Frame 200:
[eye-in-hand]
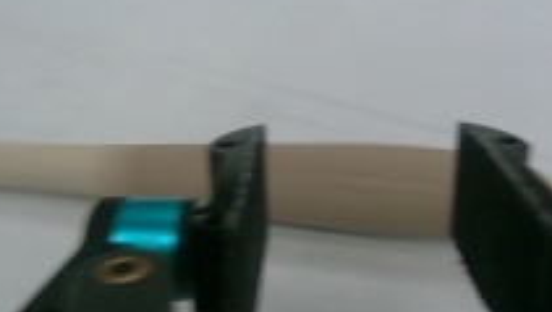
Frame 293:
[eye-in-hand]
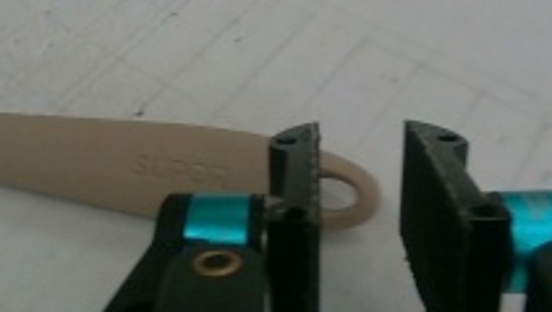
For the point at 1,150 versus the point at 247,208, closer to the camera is the point at 247,208.
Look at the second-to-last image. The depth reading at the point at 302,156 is 0.159 metres.
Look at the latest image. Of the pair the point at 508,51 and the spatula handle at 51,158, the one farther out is the point at 508,51.
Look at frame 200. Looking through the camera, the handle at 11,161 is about 0.177 metres away.
